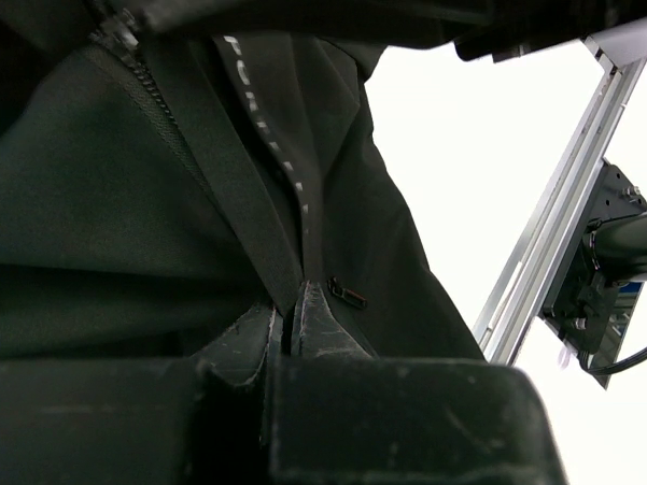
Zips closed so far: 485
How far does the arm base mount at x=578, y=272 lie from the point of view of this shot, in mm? About 401 mm
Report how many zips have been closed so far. 485 zips
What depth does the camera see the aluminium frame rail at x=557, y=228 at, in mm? About 411 mm
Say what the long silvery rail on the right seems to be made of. Metal, probably aluminium
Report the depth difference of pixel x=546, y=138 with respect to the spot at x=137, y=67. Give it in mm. About 325 mm
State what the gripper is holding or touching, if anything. The gripper is pinching a piece of dark fabric between its jaws.
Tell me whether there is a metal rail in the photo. Yes, a silvery metal rail runs along the right side.
